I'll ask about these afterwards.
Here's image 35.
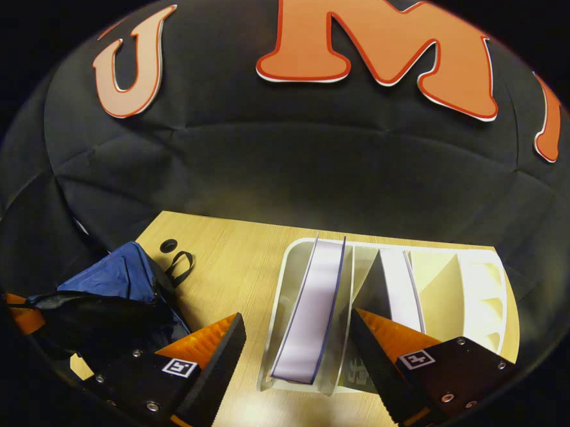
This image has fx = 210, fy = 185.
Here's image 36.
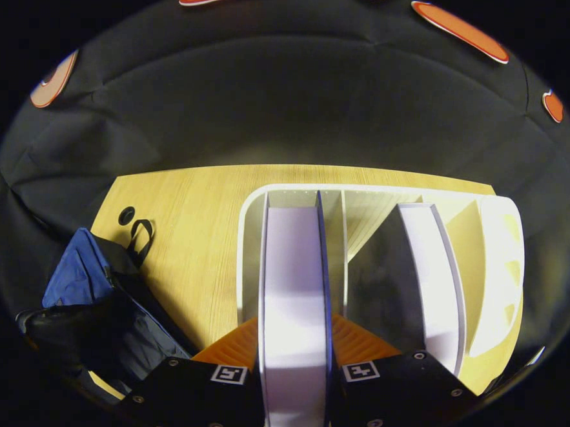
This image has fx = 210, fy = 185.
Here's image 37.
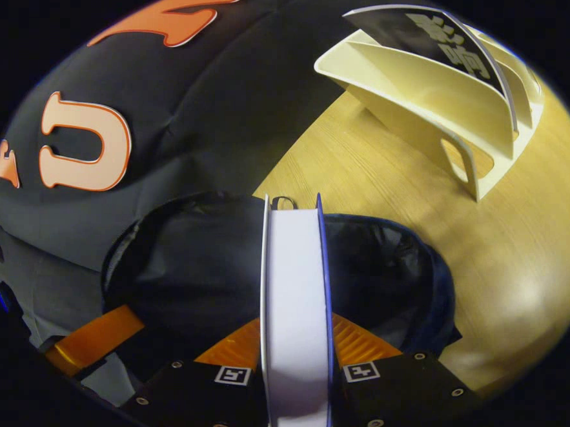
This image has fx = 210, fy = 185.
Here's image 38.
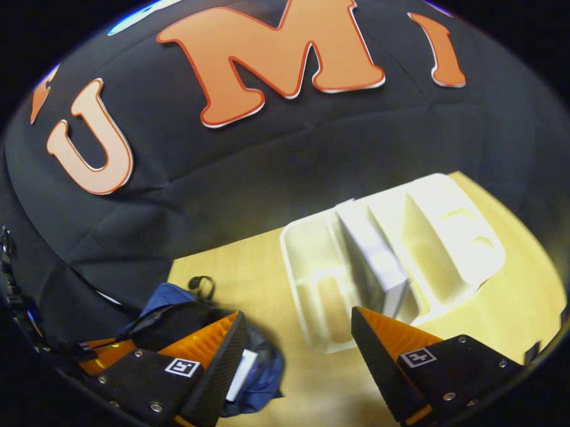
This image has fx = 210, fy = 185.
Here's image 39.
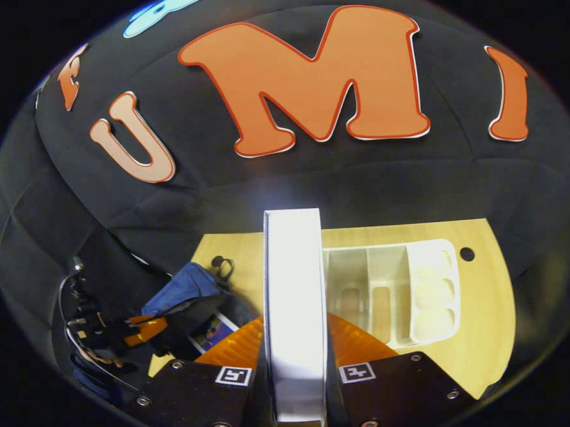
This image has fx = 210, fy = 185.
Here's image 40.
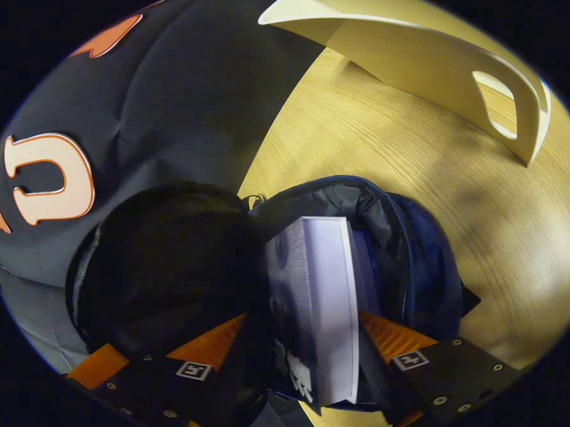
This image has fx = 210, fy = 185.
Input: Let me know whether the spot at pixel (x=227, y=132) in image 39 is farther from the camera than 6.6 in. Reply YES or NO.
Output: YES.
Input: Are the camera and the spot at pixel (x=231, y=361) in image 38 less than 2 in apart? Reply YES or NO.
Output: NO.
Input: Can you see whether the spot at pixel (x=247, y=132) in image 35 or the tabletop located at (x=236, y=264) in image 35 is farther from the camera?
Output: The tabletop located at (x=236, y=264) in image 35.
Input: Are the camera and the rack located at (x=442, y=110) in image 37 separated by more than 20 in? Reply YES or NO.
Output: NO.
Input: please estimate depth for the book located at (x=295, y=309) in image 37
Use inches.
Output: 4.1 in.
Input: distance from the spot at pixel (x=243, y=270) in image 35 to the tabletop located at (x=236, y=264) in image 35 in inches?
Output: 1.1 in.
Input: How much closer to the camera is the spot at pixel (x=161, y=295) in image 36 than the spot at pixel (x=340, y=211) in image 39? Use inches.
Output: 10.1 in.
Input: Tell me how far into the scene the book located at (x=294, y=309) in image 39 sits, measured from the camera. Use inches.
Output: 4.0 in.
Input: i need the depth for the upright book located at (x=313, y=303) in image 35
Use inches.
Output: 5.7 in.
